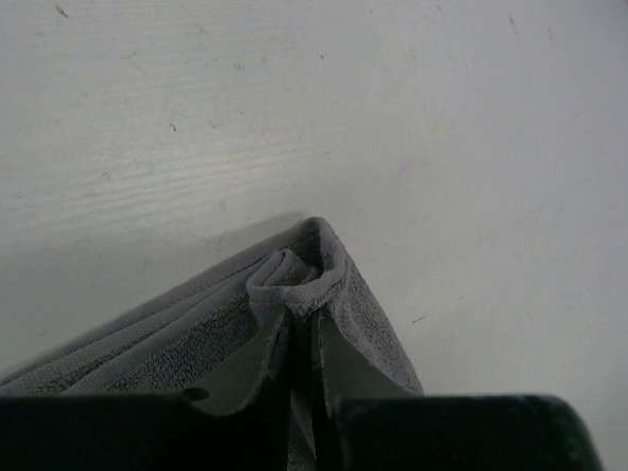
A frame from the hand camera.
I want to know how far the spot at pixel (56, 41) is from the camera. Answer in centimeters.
15
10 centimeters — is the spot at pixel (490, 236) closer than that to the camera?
no
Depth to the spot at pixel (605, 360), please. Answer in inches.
12
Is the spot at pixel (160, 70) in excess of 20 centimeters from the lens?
no
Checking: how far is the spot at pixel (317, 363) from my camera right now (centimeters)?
9
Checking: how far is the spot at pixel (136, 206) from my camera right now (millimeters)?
162
